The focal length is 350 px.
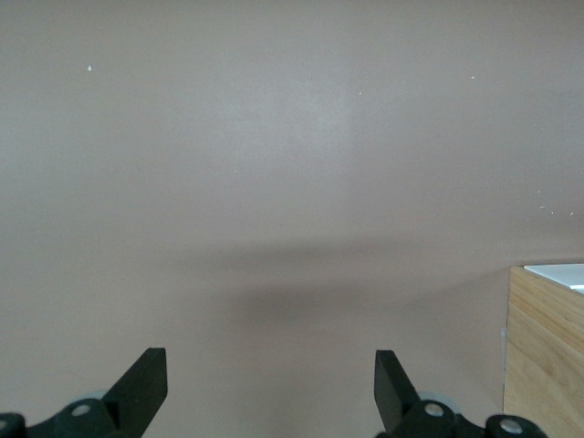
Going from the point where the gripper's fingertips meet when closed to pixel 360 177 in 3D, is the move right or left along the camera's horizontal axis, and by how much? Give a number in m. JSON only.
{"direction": "right", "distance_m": 0.110}

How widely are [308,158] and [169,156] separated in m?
0.209

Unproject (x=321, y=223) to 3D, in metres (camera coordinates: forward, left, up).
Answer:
(0.544, -0.041, 0.000)

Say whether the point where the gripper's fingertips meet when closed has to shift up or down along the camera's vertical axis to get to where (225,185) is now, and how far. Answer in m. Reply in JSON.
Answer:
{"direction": "up", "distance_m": 0.119}

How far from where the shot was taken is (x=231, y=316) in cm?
56.8

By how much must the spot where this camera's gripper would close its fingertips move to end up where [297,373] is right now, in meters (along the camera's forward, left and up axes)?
(0.420, -0.014, -0.187)

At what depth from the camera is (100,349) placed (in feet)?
1.896

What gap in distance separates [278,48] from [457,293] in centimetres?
46.2

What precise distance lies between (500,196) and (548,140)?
10.5 cm

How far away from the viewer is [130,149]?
1.733 ft

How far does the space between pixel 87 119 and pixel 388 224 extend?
18.82 inches

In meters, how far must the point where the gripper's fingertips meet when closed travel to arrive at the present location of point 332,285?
0.403

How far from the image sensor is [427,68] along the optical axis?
50.6cm

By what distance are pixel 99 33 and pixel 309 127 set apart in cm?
33.0

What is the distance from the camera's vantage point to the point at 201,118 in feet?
1.707

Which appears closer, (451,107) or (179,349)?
(451,107)

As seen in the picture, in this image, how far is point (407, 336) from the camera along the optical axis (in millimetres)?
572

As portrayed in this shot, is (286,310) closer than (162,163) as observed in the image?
No

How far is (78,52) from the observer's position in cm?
50.7

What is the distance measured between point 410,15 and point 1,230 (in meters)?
0.692

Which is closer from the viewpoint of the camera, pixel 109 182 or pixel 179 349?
pixel 109 182

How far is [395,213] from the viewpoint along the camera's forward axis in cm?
54.1

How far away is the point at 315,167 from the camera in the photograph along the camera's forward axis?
1.741ft

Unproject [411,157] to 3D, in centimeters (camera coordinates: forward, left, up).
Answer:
(52.7, -17.3, 9.8)

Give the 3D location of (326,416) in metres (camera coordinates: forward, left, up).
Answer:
(0.597, -0.053, -0.329)
